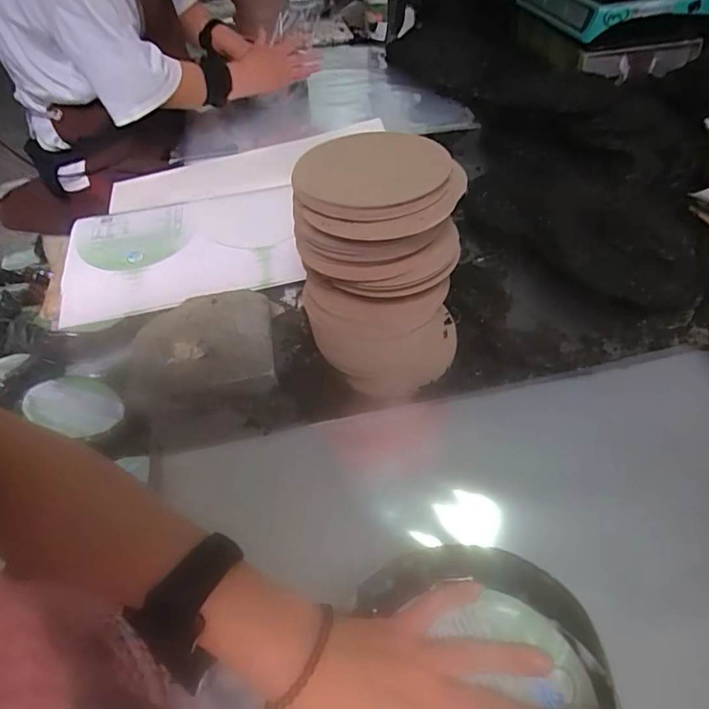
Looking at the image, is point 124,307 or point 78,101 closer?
point 124,307

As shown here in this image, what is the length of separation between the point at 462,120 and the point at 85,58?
640mm

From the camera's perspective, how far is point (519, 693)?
0.321 meters

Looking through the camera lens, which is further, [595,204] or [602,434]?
[595,204]

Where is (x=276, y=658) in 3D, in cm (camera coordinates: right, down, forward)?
(-4.1, 16.2, 29.5)

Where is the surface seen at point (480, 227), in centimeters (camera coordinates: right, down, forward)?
(17.8, -18.1, 71.5)

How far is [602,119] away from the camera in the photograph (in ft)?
2.523

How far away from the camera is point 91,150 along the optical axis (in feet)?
3.023

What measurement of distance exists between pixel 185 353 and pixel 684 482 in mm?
511

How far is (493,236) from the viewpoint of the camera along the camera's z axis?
697mm

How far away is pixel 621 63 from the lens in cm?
94.6

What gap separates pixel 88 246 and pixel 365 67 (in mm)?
795

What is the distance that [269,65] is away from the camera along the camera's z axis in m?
0.982

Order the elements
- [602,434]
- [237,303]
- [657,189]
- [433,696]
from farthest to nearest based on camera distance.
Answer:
[657,189] → [237,303] → [602,434] → [433,696]

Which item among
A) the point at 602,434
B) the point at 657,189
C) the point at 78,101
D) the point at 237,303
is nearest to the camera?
the point at 602,434

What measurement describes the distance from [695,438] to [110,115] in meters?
0.947

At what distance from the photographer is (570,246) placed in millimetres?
620

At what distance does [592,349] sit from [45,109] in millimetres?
974

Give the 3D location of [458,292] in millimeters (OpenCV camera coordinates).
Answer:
(131, -79, 638)

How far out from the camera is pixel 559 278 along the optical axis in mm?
620

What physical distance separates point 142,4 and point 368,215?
763 millimetres

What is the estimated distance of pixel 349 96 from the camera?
111.1 cm

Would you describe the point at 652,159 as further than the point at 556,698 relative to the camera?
Yes
